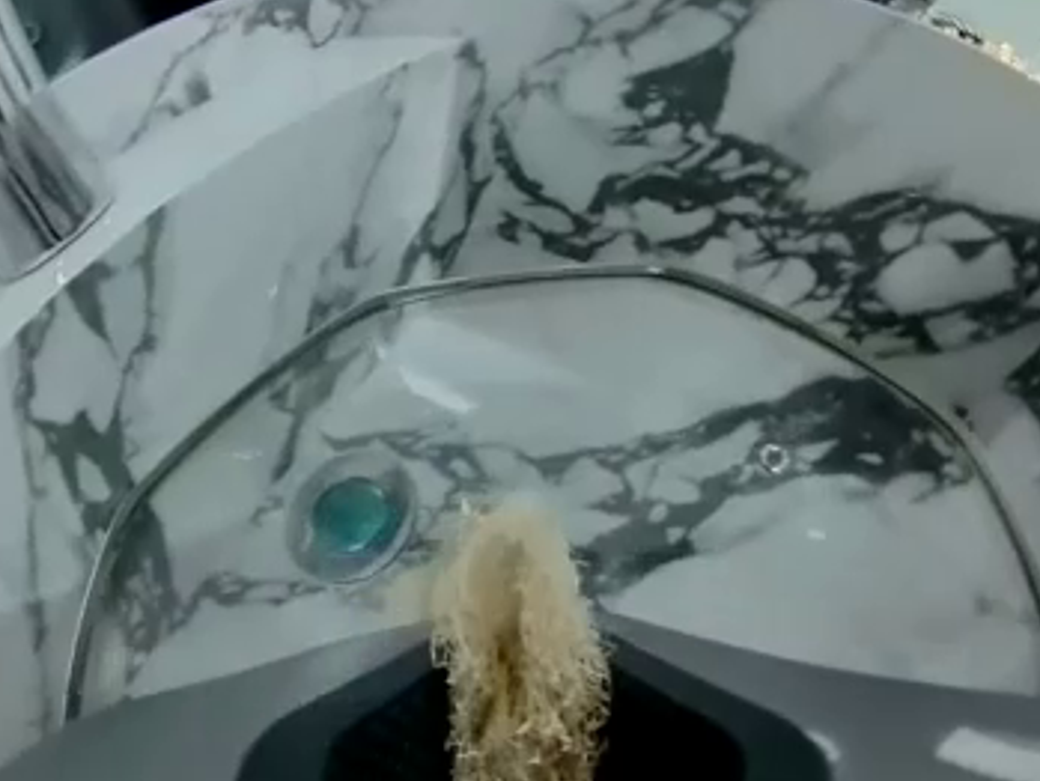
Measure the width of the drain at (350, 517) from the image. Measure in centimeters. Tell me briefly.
A gripper closing on the drain at (350, 517) needs an opening of about 6.0 centimeters.
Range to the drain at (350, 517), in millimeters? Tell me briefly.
Looking through the camera, the drain at (350, 517) is about 182 millimeters away.
